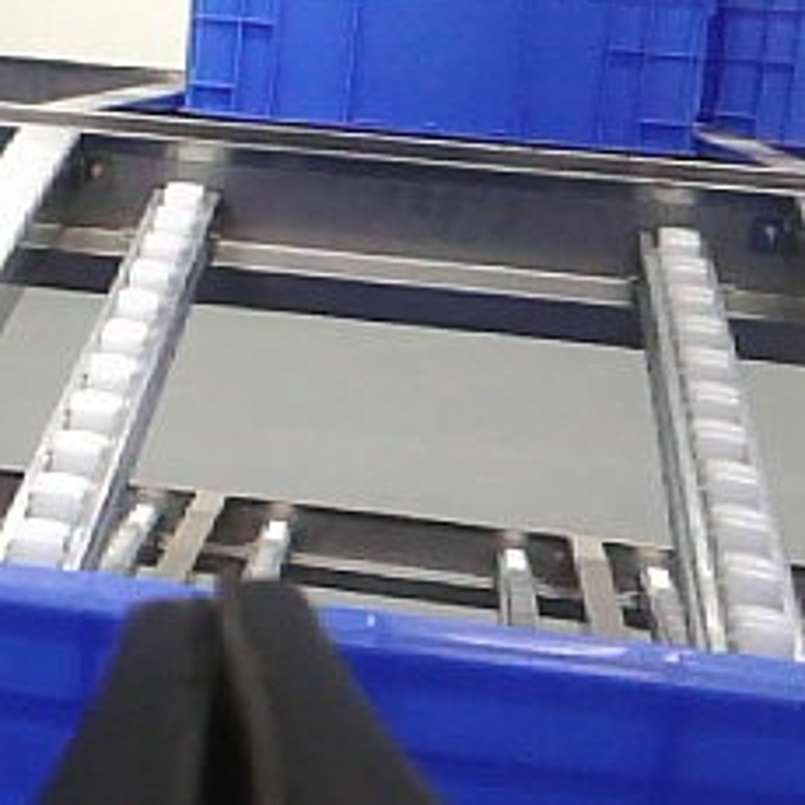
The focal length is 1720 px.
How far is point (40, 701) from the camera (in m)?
0.430
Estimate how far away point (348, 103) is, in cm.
145.6
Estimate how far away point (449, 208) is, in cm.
108.2
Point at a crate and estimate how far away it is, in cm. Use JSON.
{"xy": [341, 29], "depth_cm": 144.3}
